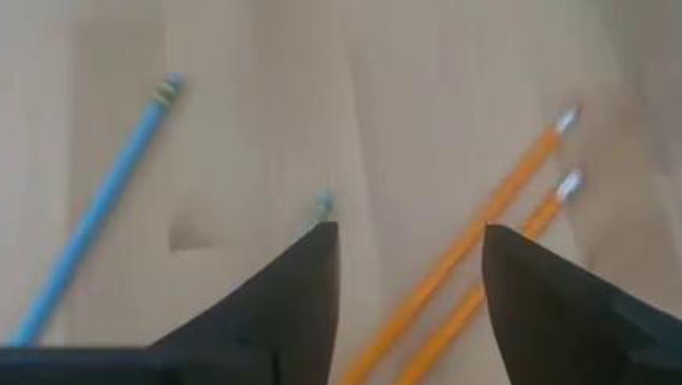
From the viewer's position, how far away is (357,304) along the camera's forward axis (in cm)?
22.4

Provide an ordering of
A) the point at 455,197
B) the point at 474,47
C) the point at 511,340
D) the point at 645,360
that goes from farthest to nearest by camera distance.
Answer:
the point at 474,47, the point at 455,197, the point at 511,340, the point at 645,360

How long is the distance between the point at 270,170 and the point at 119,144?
7.4cm

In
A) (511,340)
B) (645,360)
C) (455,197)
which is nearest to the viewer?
(645,360)

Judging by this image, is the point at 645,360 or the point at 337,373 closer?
the point at 645,360

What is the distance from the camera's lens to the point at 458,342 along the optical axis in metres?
0.22

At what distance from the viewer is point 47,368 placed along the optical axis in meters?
0.04

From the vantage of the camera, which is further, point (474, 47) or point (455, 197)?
point (474, 47)

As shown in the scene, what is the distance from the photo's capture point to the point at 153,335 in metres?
0.22

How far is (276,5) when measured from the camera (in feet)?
0.87

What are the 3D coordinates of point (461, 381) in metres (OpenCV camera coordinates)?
(0.052, 0.080, 0.215)

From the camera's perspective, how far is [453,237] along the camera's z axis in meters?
0.23

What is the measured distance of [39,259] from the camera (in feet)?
0.76

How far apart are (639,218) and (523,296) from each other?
18.8 cm

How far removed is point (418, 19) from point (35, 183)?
0.20 meters

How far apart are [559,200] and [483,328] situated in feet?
0.23

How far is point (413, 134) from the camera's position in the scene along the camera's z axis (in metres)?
0.25

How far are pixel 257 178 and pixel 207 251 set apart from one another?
0.04m

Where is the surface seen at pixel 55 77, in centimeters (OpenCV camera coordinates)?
(-14.3, -5.8, 25.5)

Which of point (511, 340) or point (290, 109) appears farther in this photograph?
point (290, 109)

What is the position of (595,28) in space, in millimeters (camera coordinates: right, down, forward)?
(137, -88, 263)

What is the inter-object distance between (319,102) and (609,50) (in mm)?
156

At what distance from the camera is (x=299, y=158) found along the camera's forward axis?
243 millimetres
